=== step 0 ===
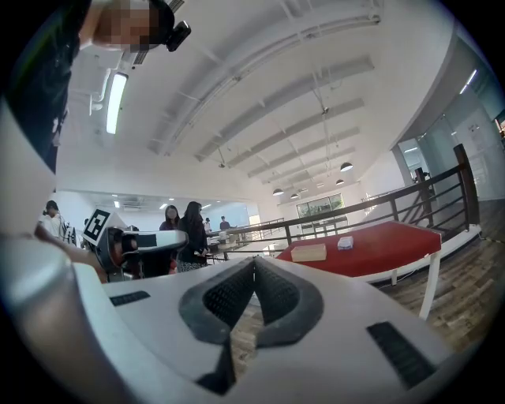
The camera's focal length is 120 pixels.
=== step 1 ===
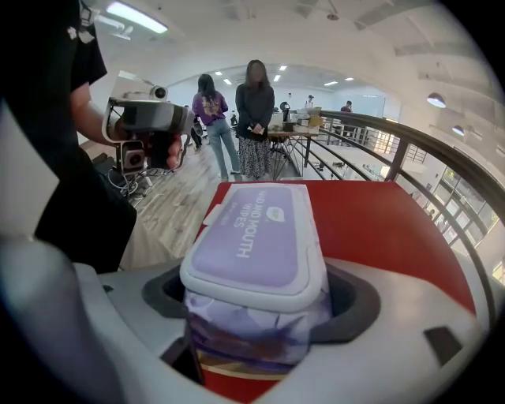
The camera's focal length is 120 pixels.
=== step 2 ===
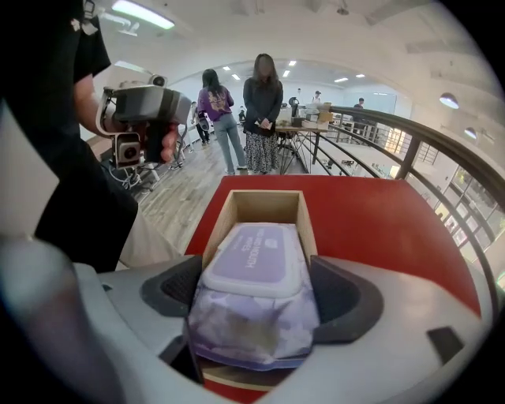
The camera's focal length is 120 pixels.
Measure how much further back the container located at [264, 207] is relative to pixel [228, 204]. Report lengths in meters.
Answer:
0.03
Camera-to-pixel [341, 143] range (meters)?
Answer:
3.03
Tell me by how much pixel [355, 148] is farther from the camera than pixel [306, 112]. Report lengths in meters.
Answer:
1.67
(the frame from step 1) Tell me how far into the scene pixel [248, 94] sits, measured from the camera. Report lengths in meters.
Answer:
1.06
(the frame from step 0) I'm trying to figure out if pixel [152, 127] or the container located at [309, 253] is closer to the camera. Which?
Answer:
container located at [309, 253]
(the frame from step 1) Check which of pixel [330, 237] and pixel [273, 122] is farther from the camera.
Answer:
pixel [273, 122]
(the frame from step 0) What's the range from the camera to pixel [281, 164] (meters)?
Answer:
5.68
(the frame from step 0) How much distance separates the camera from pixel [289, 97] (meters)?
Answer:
2.28
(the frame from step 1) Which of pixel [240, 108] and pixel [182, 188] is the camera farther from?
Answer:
pixel [182, 188]
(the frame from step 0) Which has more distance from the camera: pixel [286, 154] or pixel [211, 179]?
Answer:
pixel [286, 154]
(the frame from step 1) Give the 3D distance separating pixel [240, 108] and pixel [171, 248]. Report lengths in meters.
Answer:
1.71
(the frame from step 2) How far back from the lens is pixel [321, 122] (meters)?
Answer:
1.12
